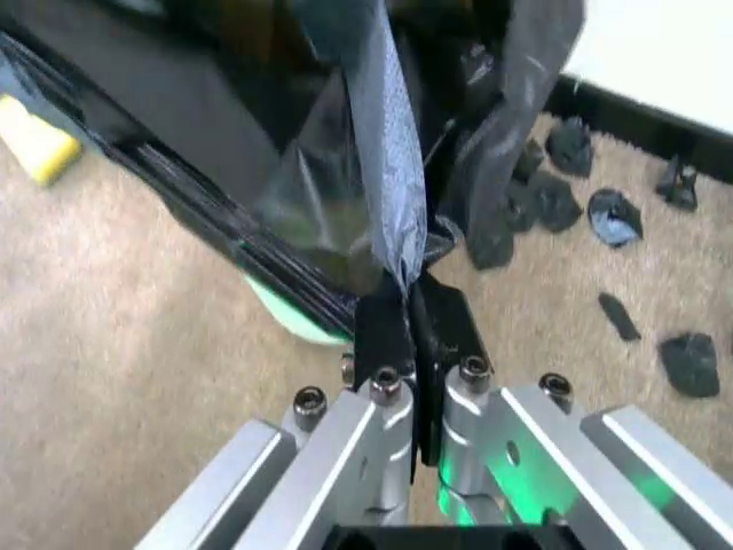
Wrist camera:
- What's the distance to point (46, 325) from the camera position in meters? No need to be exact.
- 0.44 m.
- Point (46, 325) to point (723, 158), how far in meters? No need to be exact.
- It's about 0.86 m.
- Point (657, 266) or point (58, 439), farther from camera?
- It's point (657, 266).
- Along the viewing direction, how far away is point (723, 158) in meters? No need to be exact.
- Somewhere near 0.48 m.
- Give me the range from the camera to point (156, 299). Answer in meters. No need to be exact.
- Somewhere near 0.45 m.
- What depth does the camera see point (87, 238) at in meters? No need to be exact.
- Close to 0.47 m.
